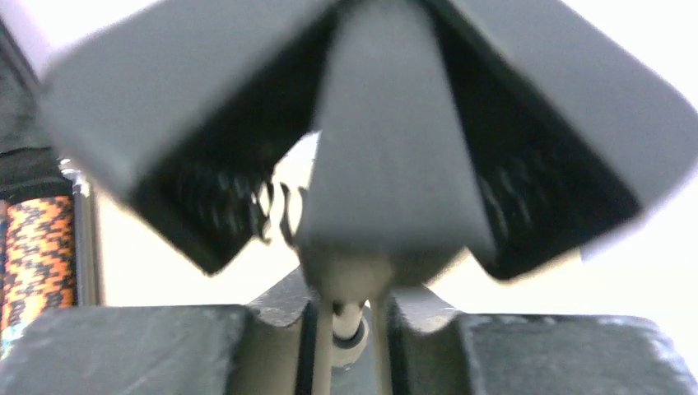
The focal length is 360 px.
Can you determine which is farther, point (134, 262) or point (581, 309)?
point (581, 309)

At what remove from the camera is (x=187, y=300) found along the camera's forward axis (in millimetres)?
302

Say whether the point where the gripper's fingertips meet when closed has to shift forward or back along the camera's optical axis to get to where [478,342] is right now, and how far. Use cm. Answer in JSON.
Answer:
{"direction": "back", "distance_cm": 11.4}

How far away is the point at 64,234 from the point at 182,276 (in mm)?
93

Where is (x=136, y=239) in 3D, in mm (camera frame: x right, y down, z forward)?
(-197, 34, 318)

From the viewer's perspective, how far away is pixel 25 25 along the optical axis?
0.850 ft

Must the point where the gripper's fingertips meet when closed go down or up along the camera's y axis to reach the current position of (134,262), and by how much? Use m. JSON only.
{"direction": "down", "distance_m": 0.027}

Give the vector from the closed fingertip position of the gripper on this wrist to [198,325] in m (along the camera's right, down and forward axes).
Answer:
(-0.013, -0.014, -0.114)

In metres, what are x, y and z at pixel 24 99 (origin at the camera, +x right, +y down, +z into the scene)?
(-0.252, -0.078, 0.268)

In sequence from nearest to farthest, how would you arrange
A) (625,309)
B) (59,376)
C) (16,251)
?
1. (59,376)
2. (16,251)
3. (625,309)

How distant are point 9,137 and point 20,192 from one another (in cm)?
4.5

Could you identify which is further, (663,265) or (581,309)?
(581,309)

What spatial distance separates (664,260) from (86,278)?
47.4cm

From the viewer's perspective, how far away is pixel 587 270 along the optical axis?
1.214 ft

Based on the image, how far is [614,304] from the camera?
34.6 cm

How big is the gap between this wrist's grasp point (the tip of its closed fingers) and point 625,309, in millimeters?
327

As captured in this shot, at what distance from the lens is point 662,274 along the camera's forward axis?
0.31 m

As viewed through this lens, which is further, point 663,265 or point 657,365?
point 663,265

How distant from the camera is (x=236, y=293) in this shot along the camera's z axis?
0.31 metres

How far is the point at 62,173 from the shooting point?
29.6 cm

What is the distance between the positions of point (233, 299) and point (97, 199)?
0.16 metres

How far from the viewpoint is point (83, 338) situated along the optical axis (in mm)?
33

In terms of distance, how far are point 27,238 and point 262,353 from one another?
32.6cm

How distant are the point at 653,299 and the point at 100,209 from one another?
50.1cm

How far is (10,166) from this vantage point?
289 millimetres

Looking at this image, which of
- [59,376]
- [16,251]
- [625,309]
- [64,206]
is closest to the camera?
[59,376]

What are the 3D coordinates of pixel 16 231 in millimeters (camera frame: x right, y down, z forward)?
(-254, 22, 264)
